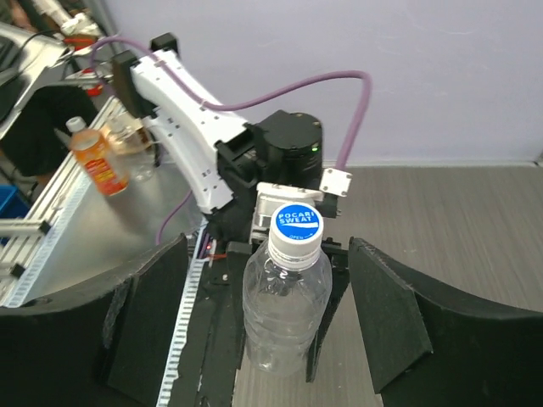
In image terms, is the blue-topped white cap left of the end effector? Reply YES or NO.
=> NO.
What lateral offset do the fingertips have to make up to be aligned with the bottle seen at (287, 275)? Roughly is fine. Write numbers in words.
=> Right: eleven millimetres.
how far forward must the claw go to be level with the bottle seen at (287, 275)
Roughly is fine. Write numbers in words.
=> Fourteen millimetres.
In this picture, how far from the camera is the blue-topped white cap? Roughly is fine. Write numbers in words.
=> One hundred eighty millimetres.
